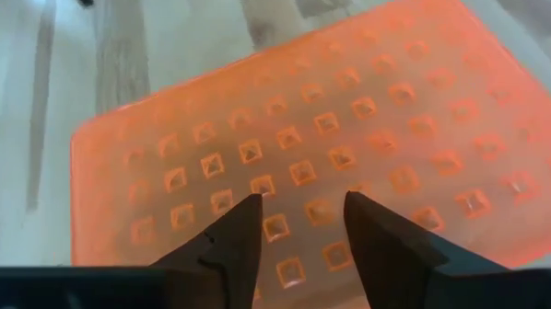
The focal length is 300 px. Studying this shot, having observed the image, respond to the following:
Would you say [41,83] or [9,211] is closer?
[9,211]

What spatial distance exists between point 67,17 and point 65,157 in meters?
0.149

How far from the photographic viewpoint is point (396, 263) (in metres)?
0.071

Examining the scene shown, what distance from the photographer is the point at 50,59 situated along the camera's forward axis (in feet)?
0.849

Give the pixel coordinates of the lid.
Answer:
(303, 153)

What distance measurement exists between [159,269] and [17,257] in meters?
0.223

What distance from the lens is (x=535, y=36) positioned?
18.3 cm

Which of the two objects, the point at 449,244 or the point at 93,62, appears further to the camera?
the point at 93,62

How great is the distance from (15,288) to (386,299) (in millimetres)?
75

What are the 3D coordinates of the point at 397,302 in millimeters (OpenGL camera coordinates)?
(29, -35, -71)

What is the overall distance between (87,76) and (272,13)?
15.7 cm

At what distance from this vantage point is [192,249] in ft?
0.216

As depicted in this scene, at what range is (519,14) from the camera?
19.1 centimetres

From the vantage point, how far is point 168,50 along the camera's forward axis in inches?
9.32

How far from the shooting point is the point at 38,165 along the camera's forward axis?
0.216m

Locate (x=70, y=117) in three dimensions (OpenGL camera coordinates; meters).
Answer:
(-0.157, 0.029, -0.229)

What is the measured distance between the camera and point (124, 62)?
24.0 centimetres
